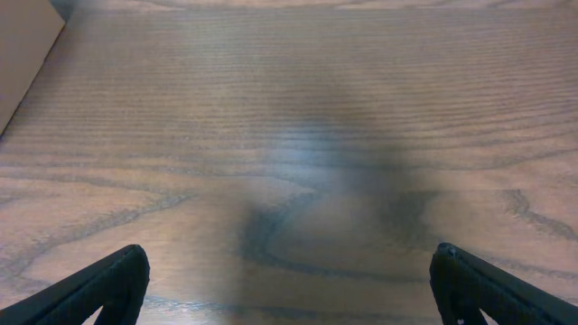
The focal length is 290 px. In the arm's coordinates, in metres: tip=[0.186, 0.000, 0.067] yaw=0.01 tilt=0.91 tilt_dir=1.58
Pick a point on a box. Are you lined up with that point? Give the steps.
Box: pixel (23, 45)
Spot straight below the gripper: (285, 288)
Gap right in the image ~ -0.199 m
Gap up in the image ~ 0.164 m
Image right, in the arm's axes = (cos(yaw), sin(yaw)) = (cos(0.01), sin(0.01)) = (1.000, 0.010)
Image up, in the arm's axes = (-sin(yaw), cos(yaw)) = (-0.010, 1.000)
Move = gap right * image right + gap up * image up = -0.199 * (1.000, 0.010) + 0.164 * (-0.010, 1.000) = (-0.201, 0.162) m
Target = tip + move = (0.186, 0.000) + (-0.201, 0.162) = (-0.015, 0.162) m
Distance to move = sqrt((-0.201)**2 + 0.162**2) = 0.258 m
Lined up (within 0.02 m)? 0.258 >= 0.02, so no
